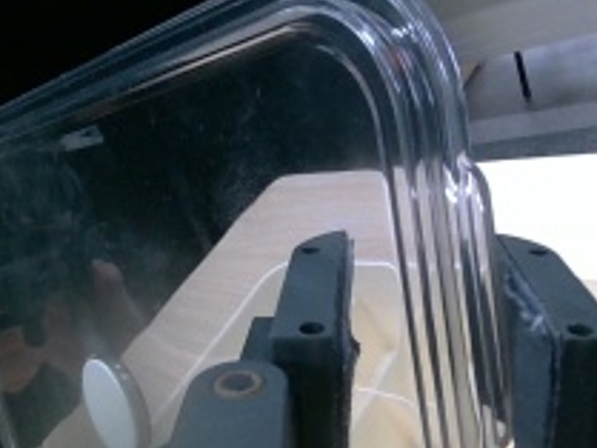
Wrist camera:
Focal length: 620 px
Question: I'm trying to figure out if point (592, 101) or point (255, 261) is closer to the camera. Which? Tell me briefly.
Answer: Looks like point (255, 261).

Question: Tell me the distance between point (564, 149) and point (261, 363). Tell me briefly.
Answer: Best guess: 64.7 in.

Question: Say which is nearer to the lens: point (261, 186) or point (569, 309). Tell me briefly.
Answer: It looks like point (569, 309) is nearer.

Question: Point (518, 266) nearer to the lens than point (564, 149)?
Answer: Yep

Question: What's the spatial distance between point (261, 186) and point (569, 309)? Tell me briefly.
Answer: I get 4.5 in.

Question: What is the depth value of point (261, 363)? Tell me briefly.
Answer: Estimated at 2.8 in.

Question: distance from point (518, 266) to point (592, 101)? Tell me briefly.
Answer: ~68.8 in

